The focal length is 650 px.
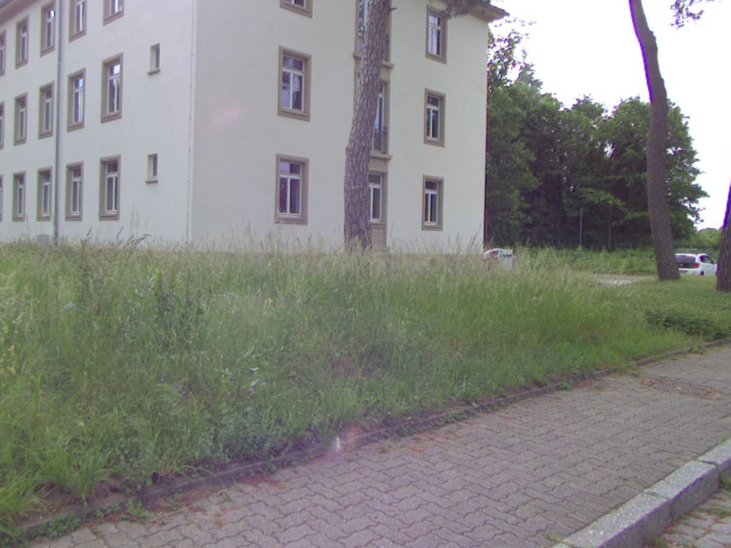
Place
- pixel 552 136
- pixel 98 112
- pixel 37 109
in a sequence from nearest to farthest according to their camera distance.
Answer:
pixel 98 112 < pixel 37 109 < pixel 552 136

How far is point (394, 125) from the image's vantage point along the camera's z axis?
2636 centimetres

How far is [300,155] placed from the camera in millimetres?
22416

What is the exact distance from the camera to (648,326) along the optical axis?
416 inches

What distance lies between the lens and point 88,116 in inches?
919

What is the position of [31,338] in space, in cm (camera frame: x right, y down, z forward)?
(-246, 47, 453)

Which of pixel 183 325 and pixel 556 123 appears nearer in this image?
pixel 183 325

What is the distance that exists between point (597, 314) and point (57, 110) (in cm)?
2313

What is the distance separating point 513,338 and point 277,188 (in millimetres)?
15167

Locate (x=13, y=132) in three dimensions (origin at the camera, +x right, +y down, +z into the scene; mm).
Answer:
(-16491, -6399, 28291)

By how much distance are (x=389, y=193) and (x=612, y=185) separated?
55378 millimetres

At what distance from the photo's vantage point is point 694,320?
11331 mm

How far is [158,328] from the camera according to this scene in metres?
4.99

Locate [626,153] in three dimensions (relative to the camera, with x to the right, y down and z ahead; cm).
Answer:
(2530, -1167, 6973)

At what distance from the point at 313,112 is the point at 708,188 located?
60.1 metres

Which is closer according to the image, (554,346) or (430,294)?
(430,294)

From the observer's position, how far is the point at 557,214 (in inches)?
2849

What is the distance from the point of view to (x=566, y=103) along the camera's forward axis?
73750 mm

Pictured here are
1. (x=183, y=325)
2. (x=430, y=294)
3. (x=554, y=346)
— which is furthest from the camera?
(x=554, y=346)

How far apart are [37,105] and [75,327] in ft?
85.4

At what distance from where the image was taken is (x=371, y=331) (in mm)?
6277

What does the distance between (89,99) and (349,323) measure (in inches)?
833

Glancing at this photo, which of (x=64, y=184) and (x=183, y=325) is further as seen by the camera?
(x=64, y=184)
